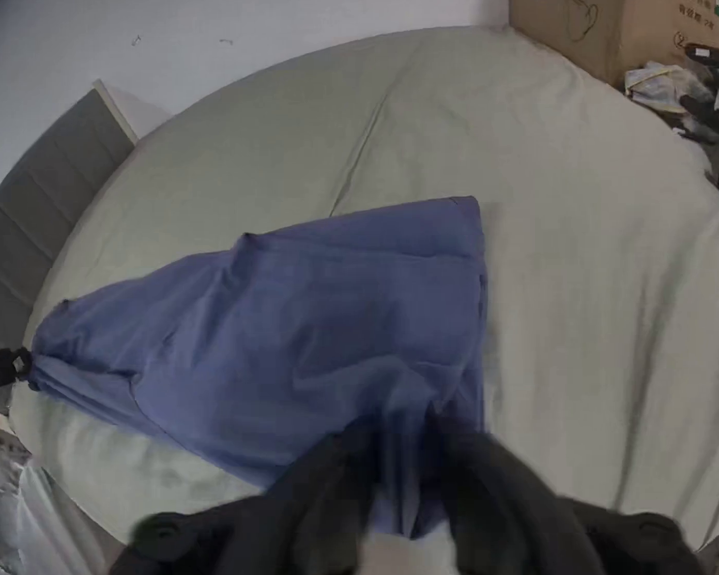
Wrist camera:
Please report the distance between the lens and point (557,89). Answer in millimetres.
298

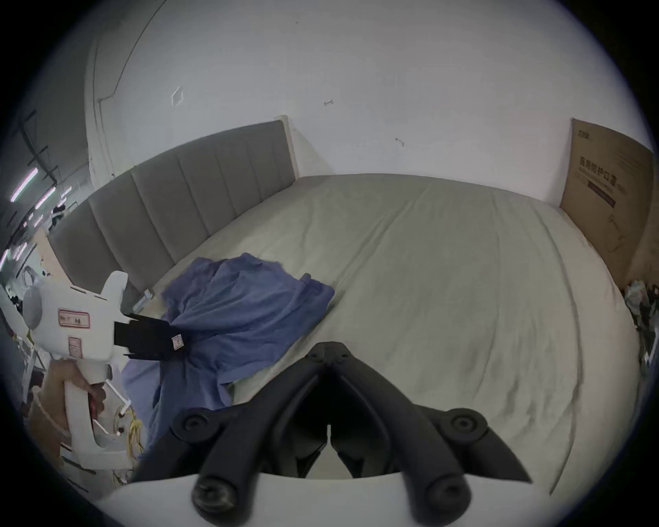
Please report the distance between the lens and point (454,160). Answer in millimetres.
681

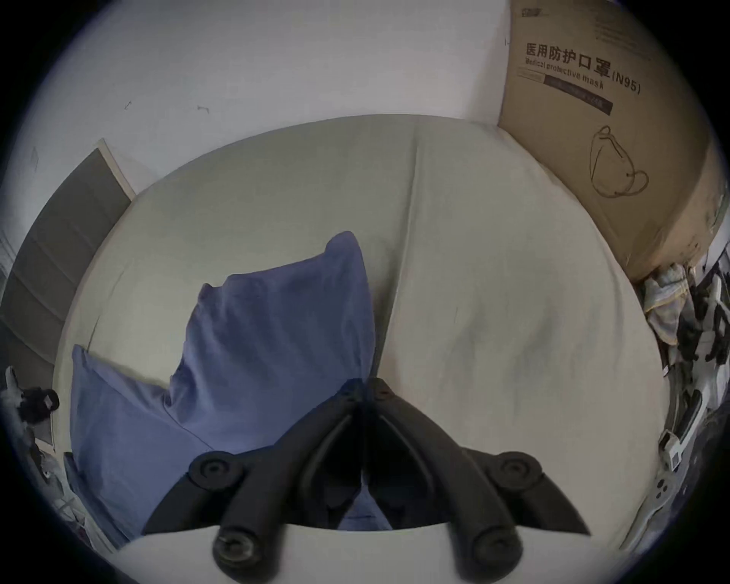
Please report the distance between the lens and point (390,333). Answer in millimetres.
152

